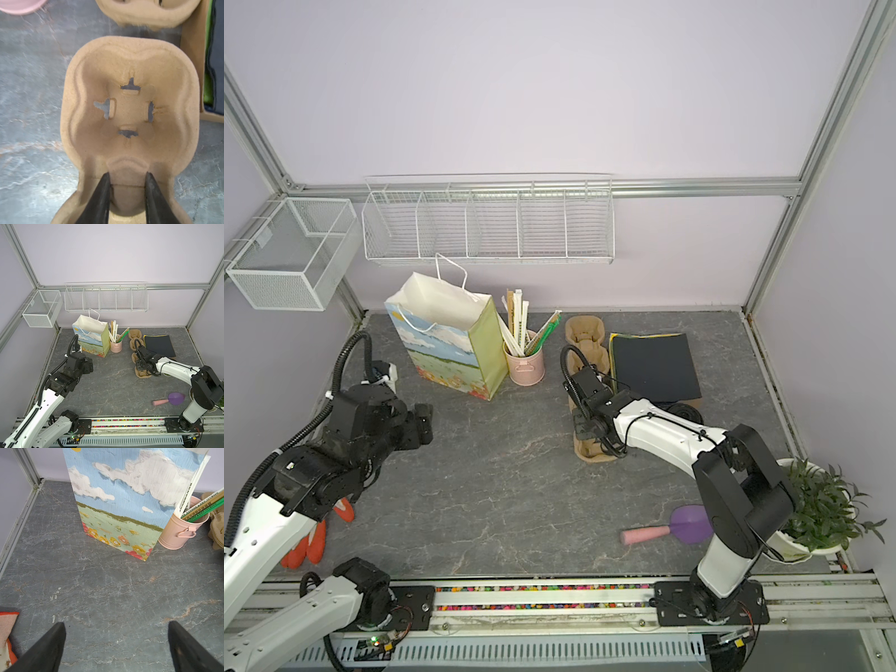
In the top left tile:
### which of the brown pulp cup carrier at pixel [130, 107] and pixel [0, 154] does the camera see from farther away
Pixel [0, 154].

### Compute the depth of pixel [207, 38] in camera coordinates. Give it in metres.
About 0.104 metres.

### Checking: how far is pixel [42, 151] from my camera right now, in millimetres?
About 167 millimetres.

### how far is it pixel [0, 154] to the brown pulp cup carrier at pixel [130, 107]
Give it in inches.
About 6.4 inches.

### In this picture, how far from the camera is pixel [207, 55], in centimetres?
About 10.2 centimetres.

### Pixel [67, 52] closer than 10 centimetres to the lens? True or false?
False.

